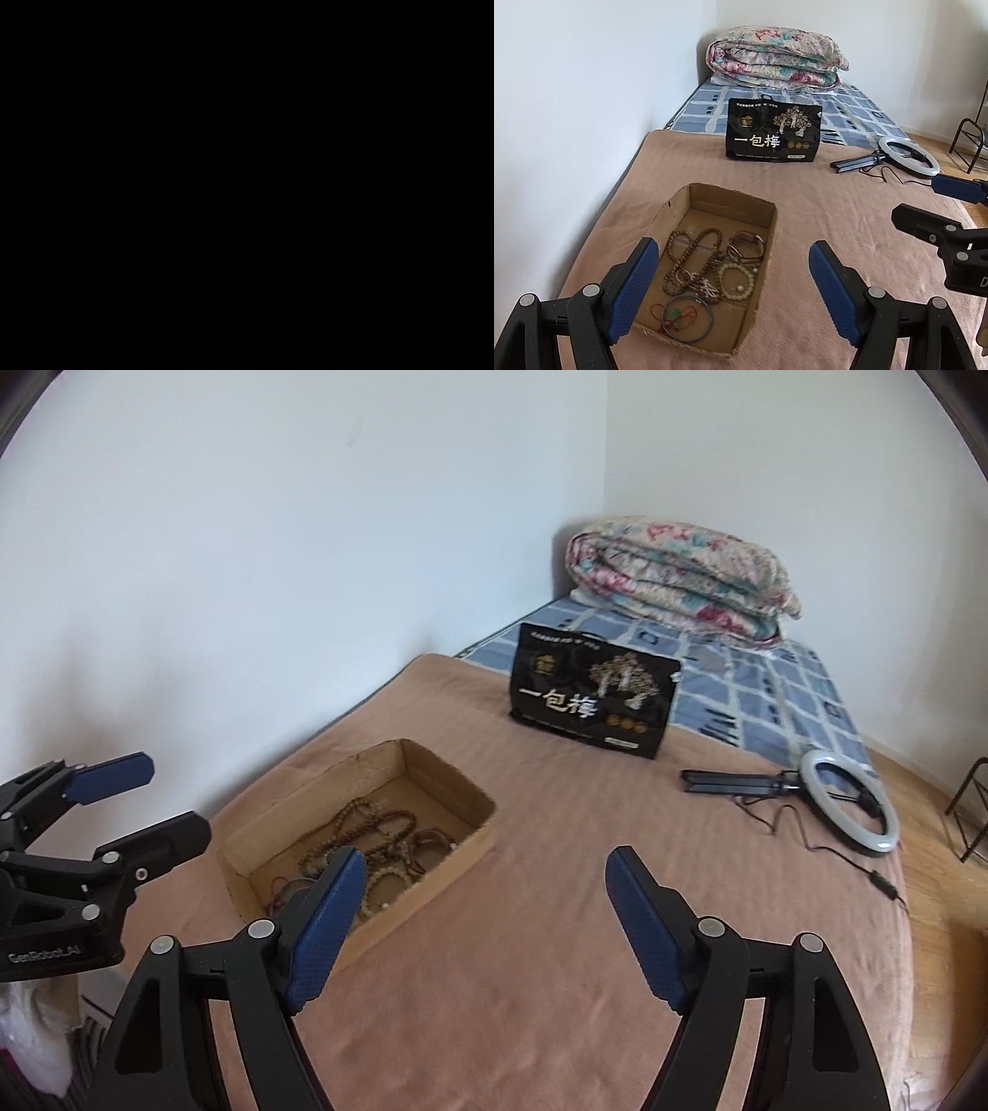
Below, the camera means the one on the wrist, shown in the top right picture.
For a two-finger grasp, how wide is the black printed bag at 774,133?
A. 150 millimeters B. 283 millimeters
A. 150 millimeters
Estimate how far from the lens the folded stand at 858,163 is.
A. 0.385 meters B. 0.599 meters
B. 0.599 meters
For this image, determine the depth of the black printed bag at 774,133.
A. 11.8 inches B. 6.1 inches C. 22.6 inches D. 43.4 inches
C. 22.6 inches
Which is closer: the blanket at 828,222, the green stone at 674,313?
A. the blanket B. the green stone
B. the green stone
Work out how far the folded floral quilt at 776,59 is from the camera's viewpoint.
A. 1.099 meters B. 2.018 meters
A. 1.099 meters
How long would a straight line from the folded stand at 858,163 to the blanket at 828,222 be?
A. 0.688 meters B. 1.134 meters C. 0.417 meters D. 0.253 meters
D. 0.253 meters
